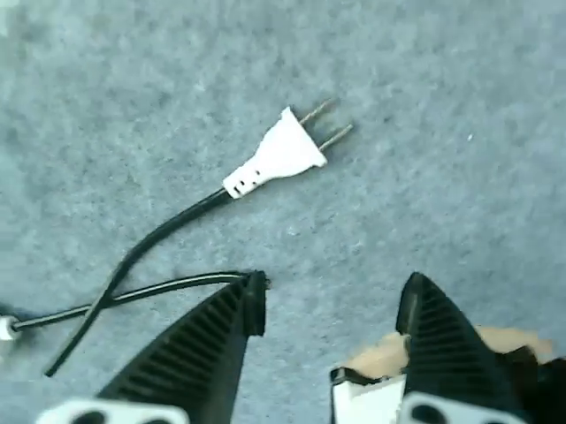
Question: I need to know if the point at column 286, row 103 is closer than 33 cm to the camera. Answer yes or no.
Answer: yes

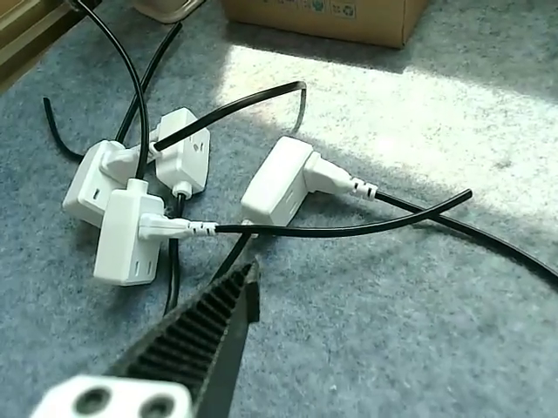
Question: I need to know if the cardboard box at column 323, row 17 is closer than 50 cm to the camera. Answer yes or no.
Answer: yes

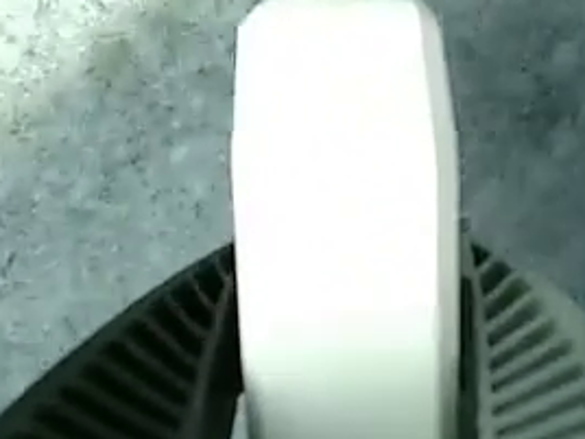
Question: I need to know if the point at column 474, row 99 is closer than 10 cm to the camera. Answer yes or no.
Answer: no

